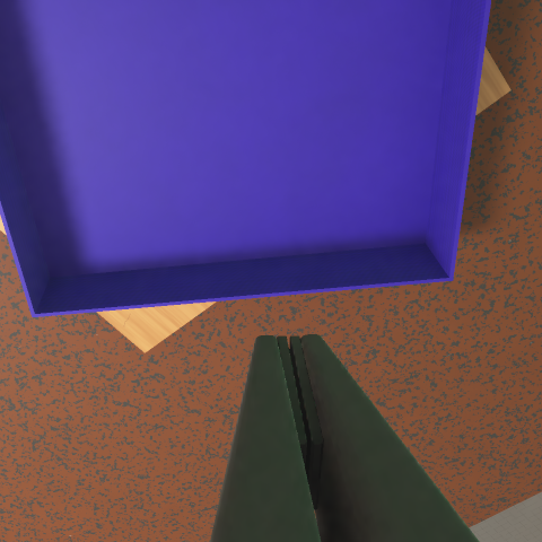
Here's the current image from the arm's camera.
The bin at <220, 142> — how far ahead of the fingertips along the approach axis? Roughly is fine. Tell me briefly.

That'd be 28 cm.

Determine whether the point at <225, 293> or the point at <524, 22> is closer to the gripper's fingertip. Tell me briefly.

Closer one's the point at <225, 293>.

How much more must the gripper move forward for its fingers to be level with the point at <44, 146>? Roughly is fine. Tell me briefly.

28 cm forward.

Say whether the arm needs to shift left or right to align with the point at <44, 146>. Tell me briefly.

I'm going with left.

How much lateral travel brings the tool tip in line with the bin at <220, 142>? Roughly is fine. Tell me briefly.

Approximately 1 cm to the left.

